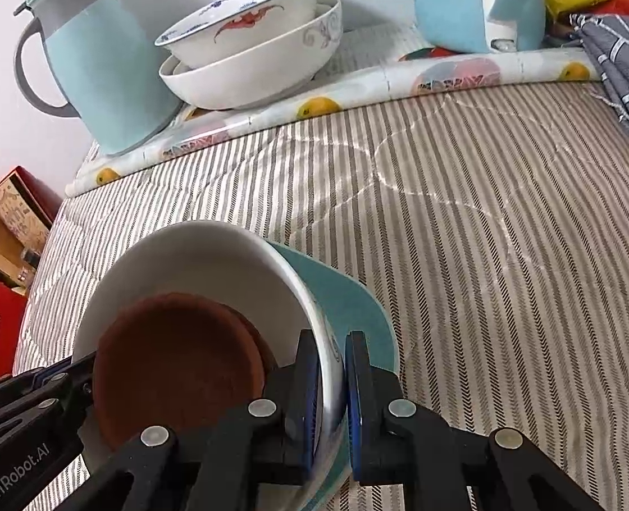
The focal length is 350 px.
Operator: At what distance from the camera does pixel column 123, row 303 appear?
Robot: 13.9 centimeters
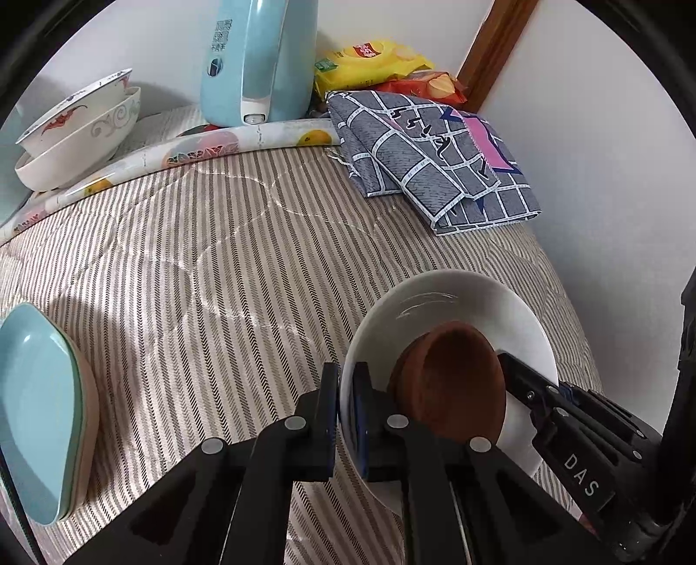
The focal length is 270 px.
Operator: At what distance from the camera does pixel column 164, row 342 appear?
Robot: 14.6 centimeters
